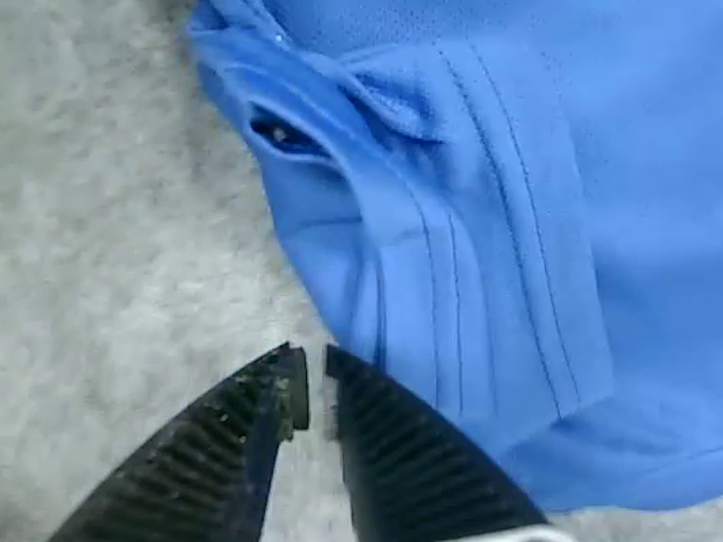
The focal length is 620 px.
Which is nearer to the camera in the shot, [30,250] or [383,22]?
[383,22]

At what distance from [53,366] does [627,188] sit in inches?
6.56

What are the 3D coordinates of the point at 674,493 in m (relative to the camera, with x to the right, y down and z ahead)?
(0.092, 0.065, 0.182)

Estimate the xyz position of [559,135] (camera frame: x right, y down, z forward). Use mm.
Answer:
(47, -33, 151)

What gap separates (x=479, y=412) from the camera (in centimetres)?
16.0

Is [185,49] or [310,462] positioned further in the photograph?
[310,462]

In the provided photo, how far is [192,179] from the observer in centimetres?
16.0

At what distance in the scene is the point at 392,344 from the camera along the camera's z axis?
5.93 inches

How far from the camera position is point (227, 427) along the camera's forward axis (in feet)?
0.345

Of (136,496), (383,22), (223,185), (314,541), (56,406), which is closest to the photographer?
(136,496)

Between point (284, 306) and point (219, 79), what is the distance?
2.63 inches

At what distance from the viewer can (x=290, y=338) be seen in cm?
18.1

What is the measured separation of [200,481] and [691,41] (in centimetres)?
14.5

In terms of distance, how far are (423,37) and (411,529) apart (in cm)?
10.6

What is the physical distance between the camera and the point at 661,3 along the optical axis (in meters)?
0.146

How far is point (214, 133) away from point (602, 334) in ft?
0.369

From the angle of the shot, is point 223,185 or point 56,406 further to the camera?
point 56,406

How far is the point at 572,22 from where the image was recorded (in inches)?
5.77

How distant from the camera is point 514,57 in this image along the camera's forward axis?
146 mm

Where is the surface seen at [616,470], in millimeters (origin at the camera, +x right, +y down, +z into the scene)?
(71, 56, 174)

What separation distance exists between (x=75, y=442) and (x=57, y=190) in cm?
8.1

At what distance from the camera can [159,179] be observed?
0.160m

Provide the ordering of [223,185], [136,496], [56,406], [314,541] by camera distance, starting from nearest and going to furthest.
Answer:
[136,496], [223,185], [56,406], [314,541]
